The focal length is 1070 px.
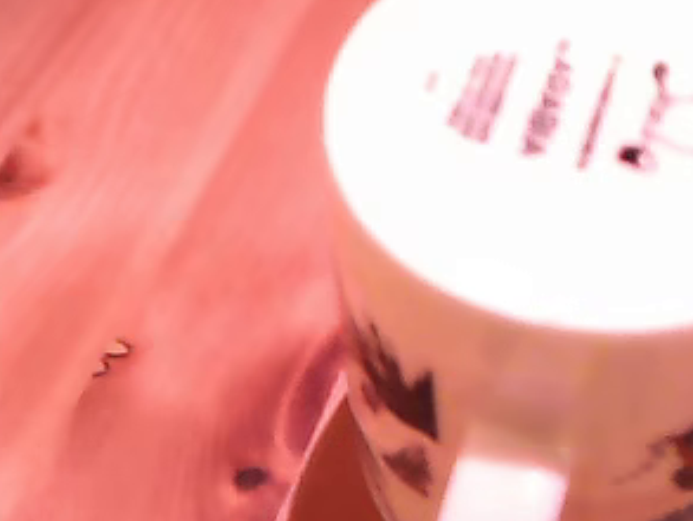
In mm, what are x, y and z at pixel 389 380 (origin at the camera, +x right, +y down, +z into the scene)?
(6, 16, 144)

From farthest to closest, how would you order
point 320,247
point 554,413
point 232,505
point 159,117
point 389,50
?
point 159,117 > point 320,247 > point 232,505 > point 389,50 > point 554,413

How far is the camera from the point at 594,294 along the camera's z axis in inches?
4.73

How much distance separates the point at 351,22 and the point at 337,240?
147mm

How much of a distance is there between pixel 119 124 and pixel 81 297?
50 mm

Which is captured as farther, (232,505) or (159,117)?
(159,117)

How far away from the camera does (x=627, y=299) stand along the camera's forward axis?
0.119m

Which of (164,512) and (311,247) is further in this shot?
(311,247)

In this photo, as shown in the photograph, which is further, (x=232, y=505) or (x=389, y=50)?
(x=232, y=505)

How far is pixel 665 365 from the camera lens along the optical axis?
0.119 metres

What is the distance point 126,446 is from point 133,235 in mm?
53

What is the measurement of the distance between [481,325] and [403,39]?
0.047m

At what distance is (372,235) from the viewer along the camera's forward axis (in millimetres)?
129

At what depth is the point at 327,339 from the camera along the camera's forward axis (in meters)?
0.220

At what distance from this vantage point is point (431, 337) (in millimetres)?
130

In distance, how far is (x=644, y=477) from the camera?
13.5 cm

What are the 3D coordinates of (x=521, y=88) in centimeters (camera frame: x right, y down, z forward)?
(2.3, -2.3, 14.2)

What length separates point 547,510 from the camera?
12.8cm

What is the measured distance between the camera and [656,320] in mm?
117

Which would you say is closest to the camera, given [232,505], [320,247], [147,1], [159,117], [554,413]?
[554,413]

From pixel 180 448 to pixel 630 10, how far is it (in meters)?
0.117

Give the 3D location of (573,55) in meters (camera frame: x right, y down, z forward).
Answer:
(0.031, -0.028, 0.145)
